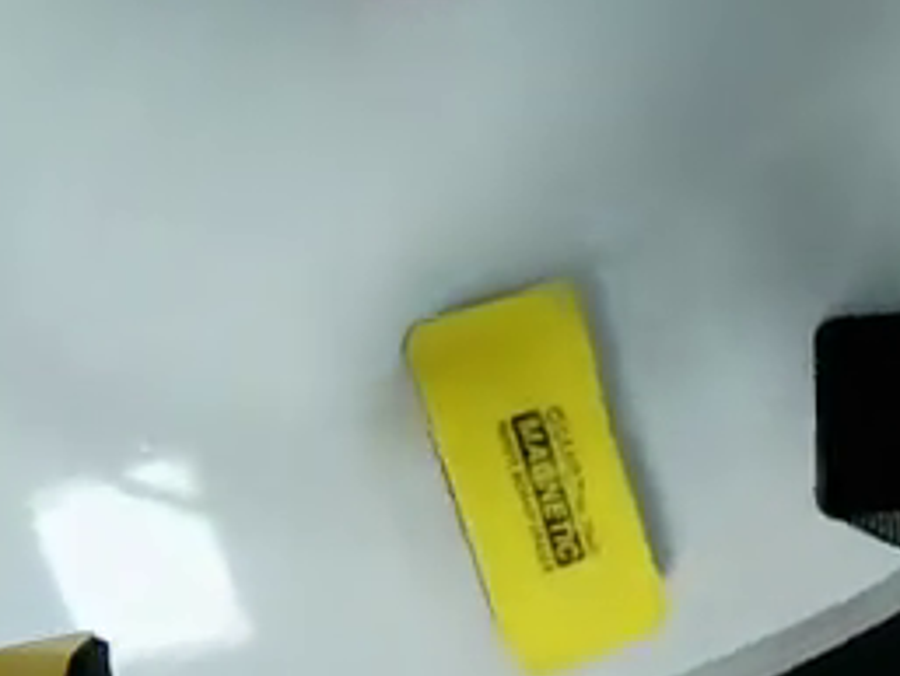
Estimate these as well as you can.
**Question:** The yellow eraser at (506, 369) width? Tell me briefly.
**Answer:** Looks like 4.8 cm.

**Question:** Work out how far the yellow eraser at (506, 369) is from the camera's viewpoint. Tell me briefly.
**Answer:** Depth: 20.2 cm.

